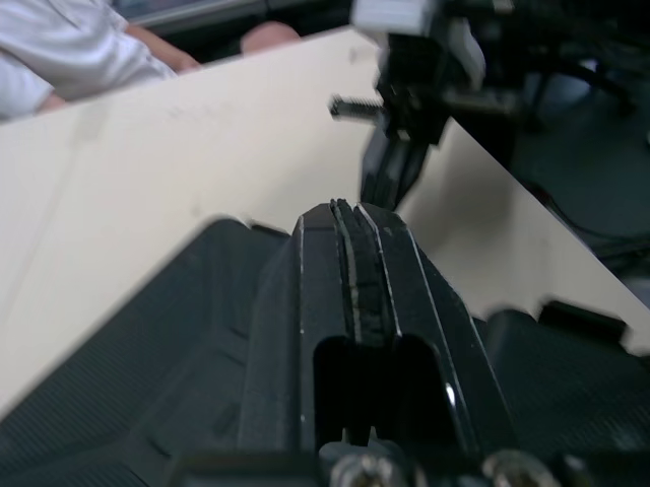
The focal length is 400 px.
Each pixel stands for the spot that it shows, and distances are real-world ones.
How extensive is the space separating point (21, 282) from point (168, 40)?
29.15 inches

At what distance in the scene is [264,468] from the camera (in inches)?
2.09

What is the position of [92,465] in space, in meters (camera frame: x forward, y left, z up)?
(0.192, 0.114, -0.110)

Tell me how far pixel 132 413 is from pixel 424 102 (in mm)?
230

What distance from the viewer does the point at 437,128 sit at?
0.778 ft

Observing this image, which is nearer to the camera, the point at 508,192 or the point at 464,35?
the point at 464,35

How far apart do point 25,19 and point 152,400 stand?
0.90m

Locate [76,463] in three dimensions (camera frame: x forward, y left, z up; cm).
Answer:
(19.5, 12.3, -11.0)

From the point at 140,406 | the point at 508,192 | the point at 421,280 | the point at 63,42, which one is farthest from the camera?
the point at 63,42

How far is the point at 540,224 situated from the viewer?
0.28 metres

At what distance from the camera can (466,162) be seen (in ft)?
1.15

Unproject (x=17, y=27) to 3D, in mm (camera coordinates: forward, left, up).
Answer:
(761, 592, 412)

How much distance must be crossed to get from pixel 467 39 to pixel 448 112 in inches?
1.57

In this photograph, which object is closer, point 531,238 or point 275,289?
point 275,289

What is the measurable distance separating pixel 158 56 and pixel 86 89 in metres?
0.17

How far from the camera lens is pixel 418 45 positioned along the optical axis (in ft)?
0.65

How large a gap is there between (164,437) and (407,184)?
18.9cm

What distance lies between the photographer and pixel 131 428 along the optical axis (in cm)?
20.3

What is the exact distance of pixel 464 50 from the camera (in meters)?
0.22

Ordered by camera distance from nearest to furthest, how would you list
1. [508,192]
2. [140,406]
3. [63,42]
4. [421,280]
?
[421,280] < [140,406] < [508,192] < [63,42]

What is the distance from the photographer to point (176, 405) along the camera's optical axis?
20.6 centimetres

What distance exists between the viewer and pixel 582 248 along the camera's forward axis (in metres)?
0.26
